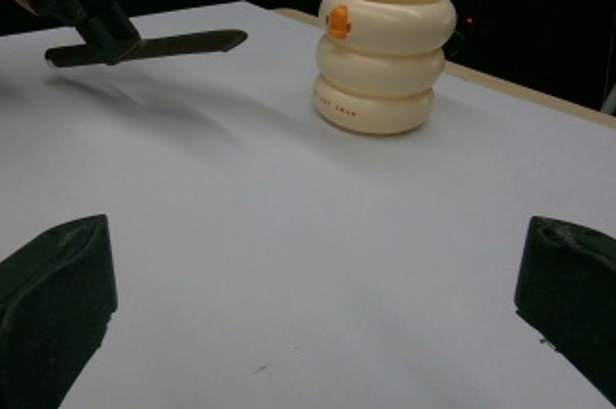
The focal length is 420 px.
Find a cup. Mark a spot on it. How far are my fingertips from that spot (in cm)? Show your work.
Where the fingertips would meet: pixel (312, 228), depth ≈ 11.2 cm
Cup: pixel (383, 54), depth ≈ 30.2 cm
Ahead = object depth − fingertip depth = 30.2 − 11.2 = 19.0 cm
Right of the fingertips ≈ 6.6 cm
Down from the fingertips ≈ -11.4 cm
Straight-line distance = √(ahead² + right² + down²) = √(19.0² + 6.6² + (-11.4)²) = 23.1 cm
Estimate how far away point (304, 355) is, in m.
0.184
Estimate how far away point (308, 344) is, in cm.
18.9
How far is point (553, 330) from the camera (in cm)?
8.3
